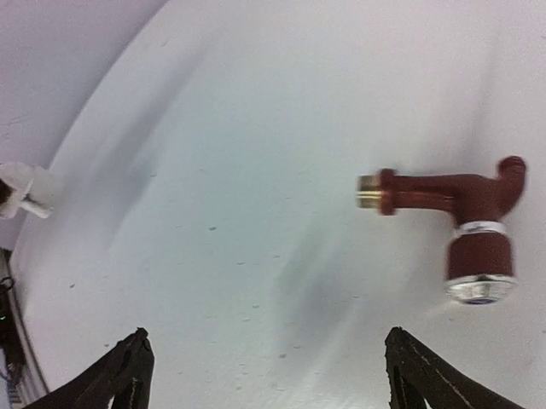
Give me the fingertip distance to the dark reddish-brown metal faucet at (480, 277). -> 96 millimeters in a straight line.
